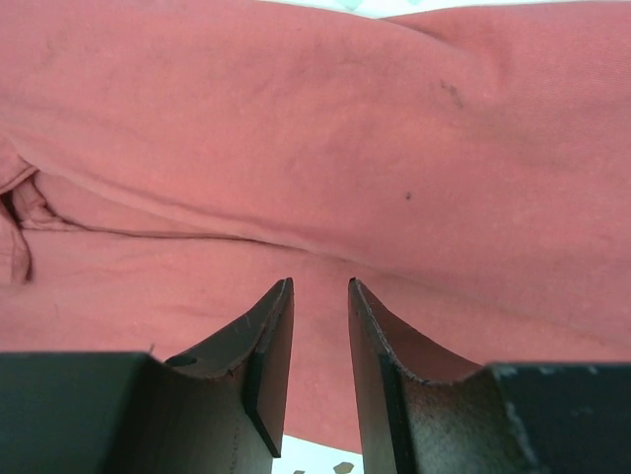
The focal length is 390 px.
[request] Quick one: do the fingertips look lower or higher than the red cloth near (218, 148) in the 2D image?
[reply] In the 2D image, the fingertips appear lower than the red cloth near (218, 148).
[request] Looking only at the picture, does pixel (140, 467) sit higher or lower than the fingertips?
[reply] In the picture, pixel (140, 467) appears lower than the fingertips.
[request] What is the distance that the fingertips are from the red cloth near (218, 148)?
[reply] Distance is 104 millimeters.
